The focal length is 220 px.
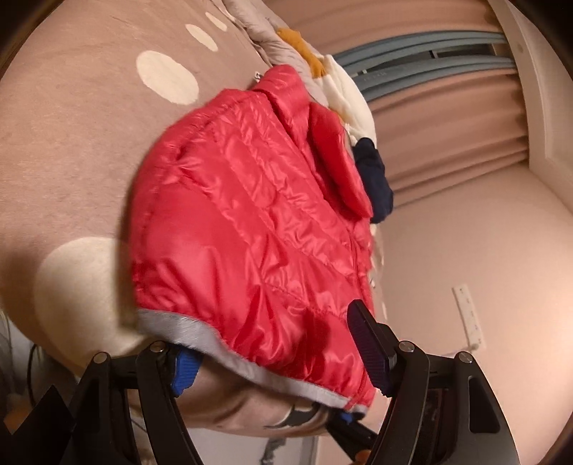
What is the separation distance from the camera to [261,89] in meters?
0.210

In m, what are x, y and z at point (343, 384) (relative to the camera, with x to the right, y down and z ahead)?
(0.040, 0.096, 0.127)

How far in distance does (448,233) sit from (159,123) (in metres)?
1.602

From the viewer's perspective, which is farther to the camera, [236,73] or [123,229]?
[236,73]

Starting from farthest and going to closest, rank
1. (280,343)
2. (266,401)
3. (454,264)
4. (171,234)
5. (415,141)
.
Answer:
(415,141)
(454,264)
(266,401)
(280,343)
(171,234)

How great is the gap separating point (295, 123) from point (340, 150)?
2.75 inches

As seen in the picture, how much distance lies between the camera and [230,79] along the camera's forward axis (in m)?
0.211

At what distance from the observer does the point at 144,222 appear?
7.3 centimetres

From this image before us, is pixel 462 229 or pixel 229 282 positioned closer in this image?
pixel 229 282

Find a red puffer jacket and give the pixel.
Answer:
(250, 214)

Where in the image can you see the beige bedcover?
(72, 150)

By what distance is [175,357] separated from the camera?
0.224 ft

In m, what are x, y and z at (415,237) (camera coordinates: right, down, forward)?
(0.899, -0.059, 1.342)

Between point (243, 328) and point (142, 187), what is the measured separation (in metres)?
0.077

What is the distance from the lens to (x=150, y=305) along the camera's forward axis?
0.219 ft

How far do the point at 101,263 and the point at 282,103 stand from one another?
9.88 inches

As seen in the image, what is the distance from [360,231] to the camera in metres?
0.363

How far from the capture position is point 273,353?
99mm

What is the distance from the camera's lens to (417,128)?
114.4cm
